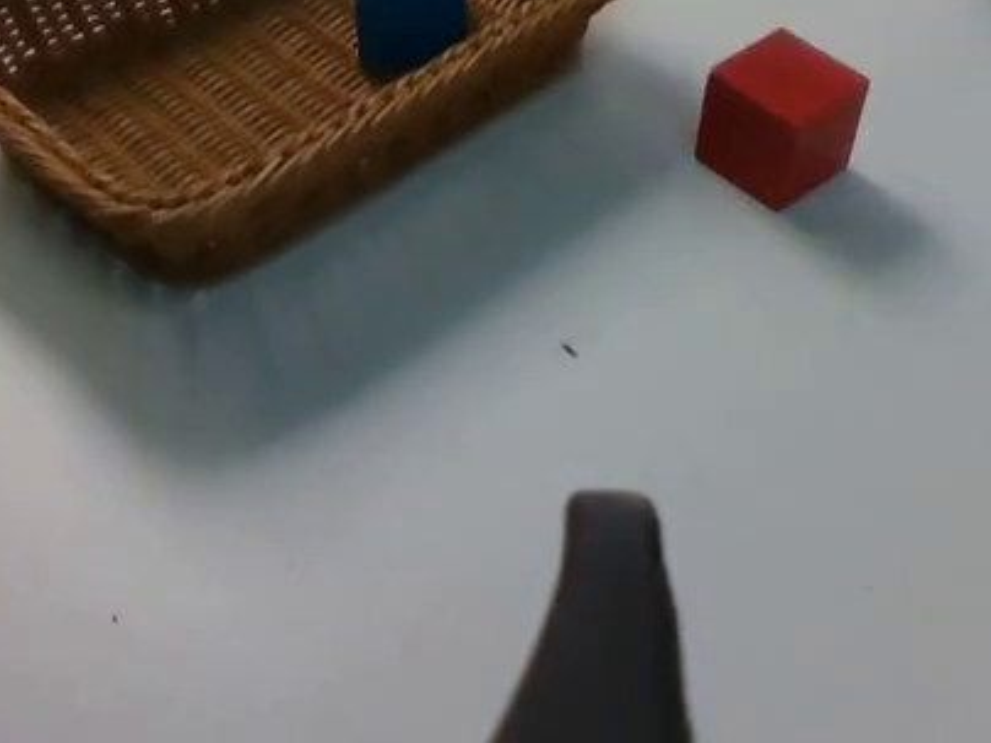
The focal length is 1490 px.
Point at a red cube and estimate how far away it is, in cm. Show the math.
Position in the image: (783, 104)
Edges: (739, 186), (819, 50)
Size in pixels = √((819 − 739)² + (186 − 50)²) = 158 px
True size ≈ 6.7 cm
Distance = focal length × true size ÷ size in pixels = 1490 × 6.7 ÷ 158 = 63.2 cm
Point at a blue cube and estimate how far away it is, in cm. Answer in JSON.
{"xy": [413, 13], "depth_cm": 67.0}
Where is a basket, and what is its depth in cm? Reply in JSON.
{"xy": [155, 50], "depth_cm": 70.2}
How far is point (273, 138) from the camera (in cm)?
65.7
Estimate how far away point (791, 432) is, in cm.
55.2
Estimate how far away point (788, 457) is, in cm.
54.3
